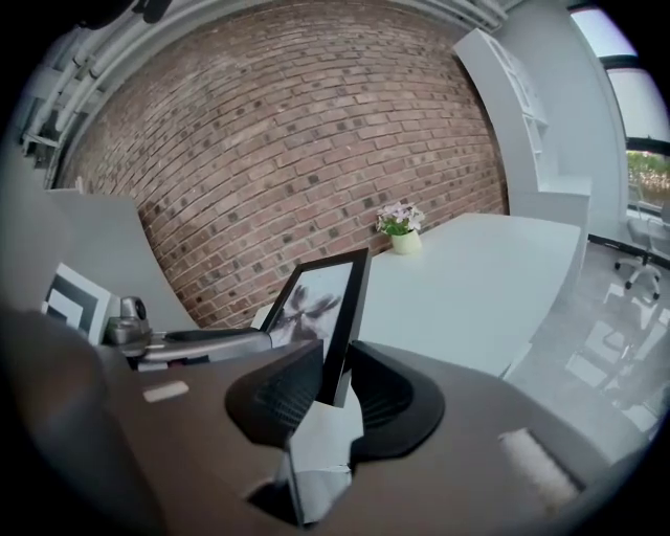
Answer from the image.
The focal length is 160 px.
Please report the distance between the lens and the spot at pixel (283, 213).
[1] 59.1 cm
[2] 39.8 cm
[1]
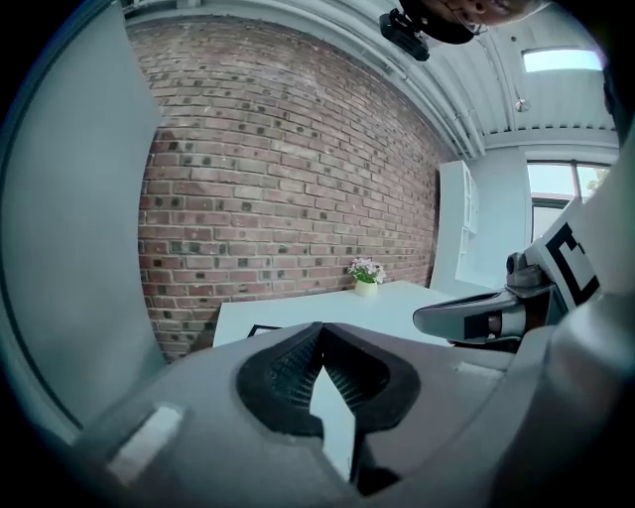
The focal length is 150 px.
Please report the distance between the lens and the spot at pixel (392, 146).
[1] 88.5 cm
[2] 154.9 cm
[1]
